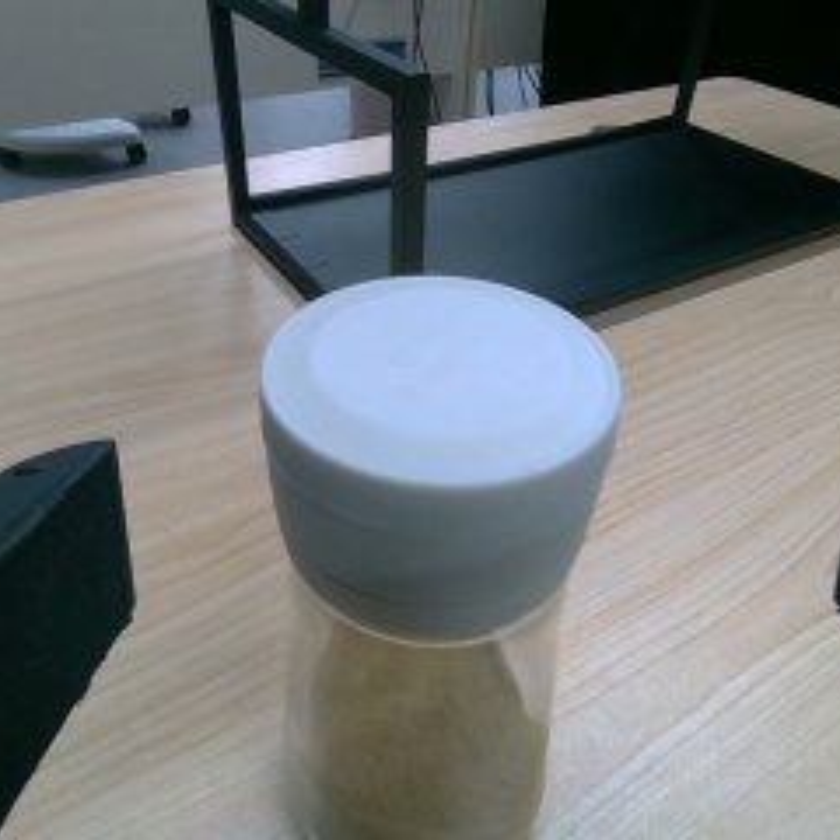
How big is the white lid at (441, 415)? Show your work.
Real size ≈ 7.6 cm
Endpoints: (441, 278), (441, 635)
Size in pixels = 635 − 278 = 357 px
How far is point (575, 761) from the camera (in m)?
0.23
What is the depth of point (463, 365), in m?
0.15
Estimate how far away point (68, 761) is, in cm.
23.5
